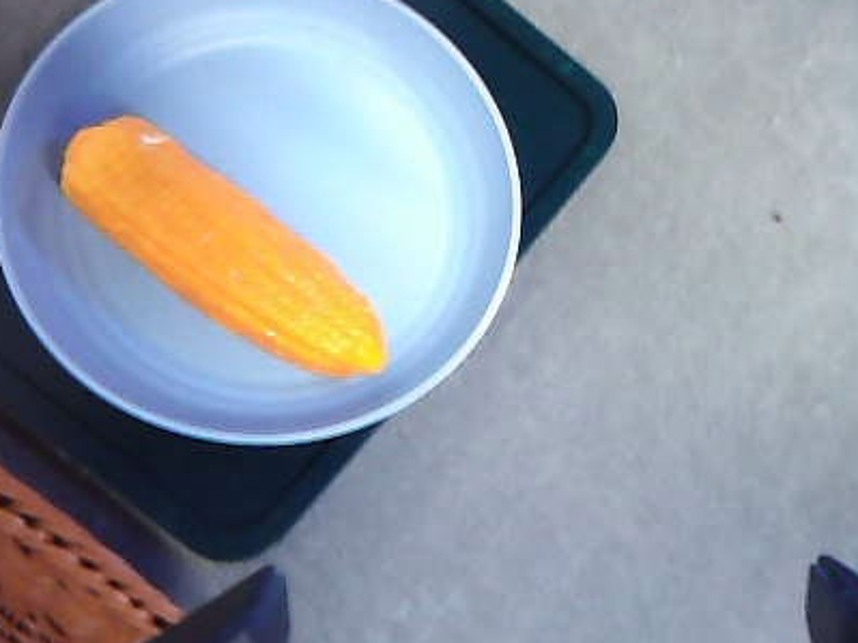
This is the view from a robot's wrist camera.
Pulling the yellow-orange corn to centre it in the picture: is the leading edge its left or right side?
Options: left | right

right

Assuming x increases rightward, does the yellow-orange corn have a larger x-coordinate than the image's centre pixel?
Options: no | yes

no

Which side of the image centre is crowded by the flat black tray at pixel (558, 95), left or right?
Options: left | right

right

